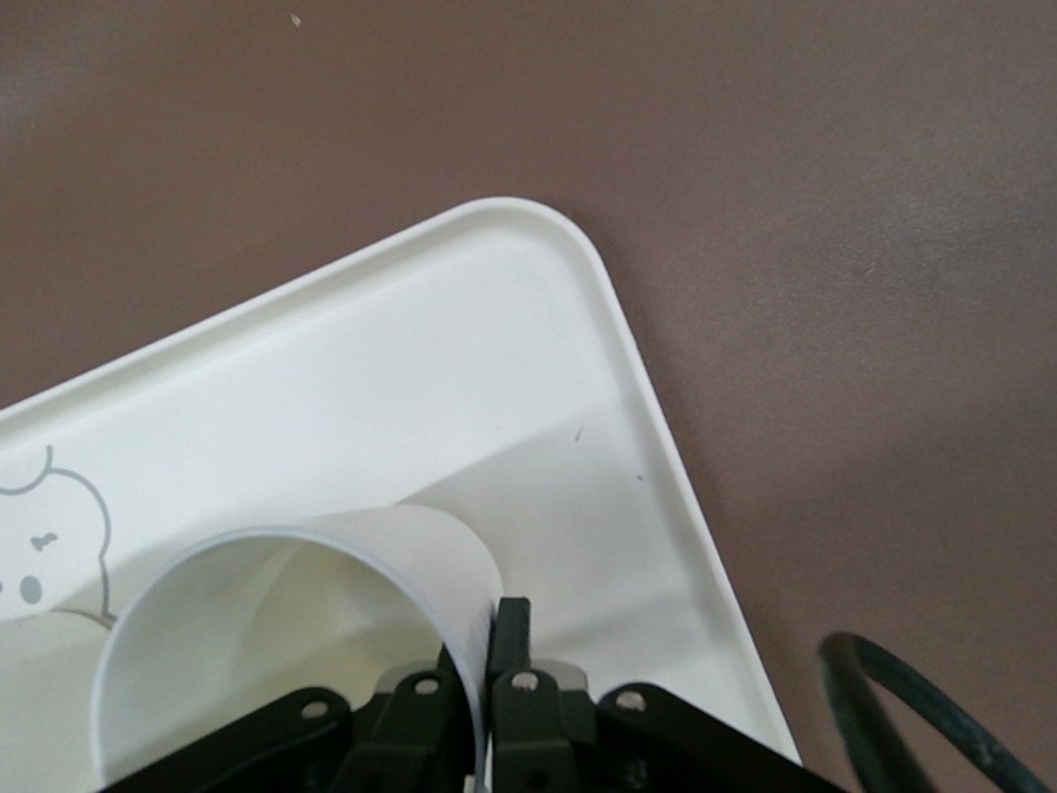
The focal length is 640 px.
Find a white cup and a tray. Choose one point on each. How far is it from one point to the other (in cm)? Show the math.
White cup: at (266, 612), depth ~ 17.8 cm
Tray: at (453, 370), depth ~ 20.0 cm
Difference across the image ~ 8.5 cm
Depth difference = 20.0 - 17.8 = 2.2 cm
Straight-line distance = sqrt(difference across the image**2 + depth difference**2) = sqrt(8.5**2 + 2.2**2) = 8.8 cm
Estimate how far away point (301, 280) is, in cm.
19.8
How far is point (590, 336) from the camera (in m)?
0.194
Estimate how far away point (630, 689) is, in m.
0.112
